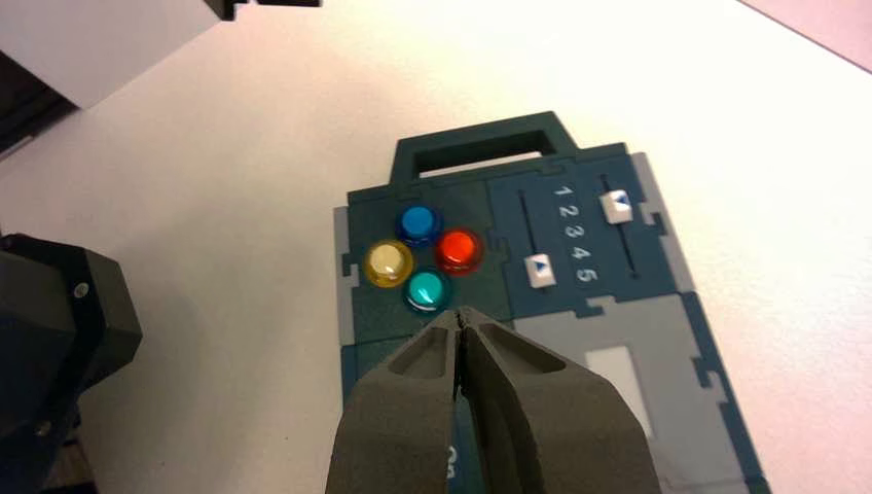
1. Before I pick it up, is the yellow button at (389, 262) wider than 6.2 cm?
Nope.
